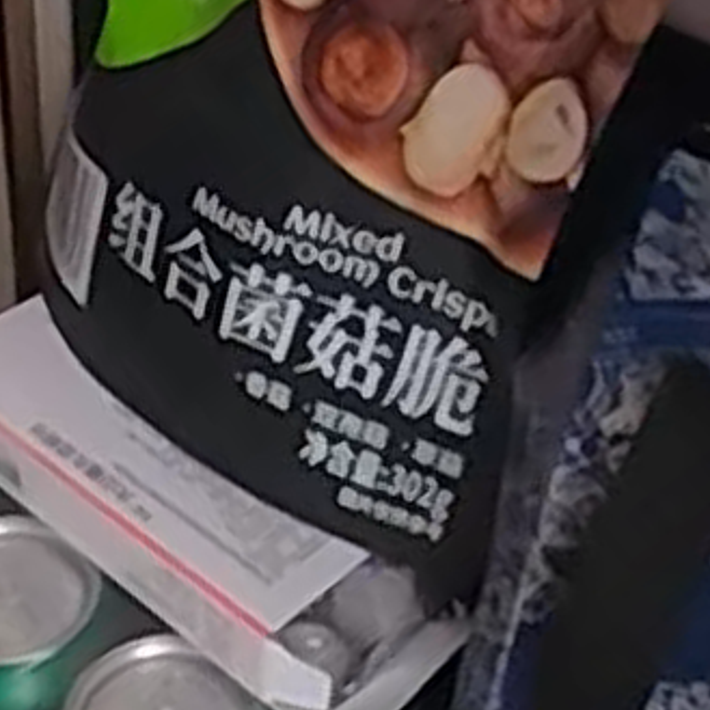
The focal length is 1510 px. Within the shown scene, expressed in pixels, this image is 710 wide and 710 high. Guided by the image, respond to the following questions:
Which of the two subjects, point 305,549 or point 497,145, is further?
point 305,549

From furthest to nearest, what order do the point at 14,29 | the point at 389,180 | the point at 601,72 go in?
the point at 14,29 > the point at 389,180 > the point at 601,72

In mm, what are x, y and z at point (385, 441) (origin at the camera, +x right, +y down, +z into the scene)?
(8, 23, 419)

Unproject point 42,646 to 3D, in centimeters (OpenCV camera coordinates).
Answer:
(-9.0, 8.3, 44.2)

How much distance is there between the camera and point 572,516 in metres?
0.358

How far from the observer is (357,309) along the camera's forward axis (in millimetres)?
413

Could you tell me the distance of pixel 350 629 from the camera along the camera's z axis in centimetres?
43.6

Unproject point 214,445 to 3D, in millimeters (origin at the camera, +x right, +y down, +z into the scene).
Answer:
(-41, 26, 442)

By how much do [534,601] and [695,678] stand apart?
0.040 metres

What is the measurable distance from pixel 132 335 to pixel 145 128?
64mm

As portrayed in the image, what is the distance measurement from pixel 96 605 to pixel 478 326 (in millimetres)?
142

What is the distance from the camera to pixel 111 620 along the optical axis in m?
0.447

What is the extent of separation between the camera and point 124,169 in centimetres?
44.3

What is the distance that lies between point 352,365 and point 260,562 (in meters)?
0.059

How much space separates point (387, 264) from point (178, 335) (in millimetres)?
70

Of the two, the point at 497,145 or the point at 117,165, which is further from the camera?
the point at 117,165

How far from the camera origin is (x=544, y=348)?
377mm

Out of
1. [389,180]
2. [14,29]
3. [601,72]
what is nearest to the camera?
[601,72]

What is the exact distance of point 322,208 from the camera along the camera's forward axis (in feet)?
1.319

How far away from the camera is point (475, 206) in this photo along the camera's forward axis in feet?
1.301

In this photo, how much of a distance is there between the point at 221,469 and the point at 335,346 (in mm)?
55

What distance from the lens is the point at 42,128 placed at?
59.7 cm
